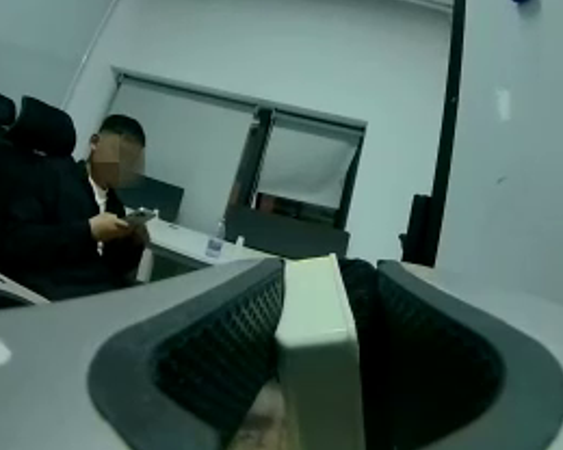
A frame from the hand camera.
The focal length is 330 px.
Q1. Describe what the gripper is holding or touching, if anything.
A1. It is holding a pale, box-shaped object between its two dark jaws.

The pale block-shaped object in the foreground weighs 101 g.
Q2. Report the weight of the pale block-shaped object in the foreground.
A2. 101 g

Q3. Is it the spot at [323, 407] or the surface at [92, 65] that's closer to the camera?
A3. The spot at [323, 407].

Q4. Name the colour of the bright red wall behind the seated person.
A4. The wall is pale, not red.

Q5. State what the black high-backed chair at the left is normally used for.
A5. Sitting on

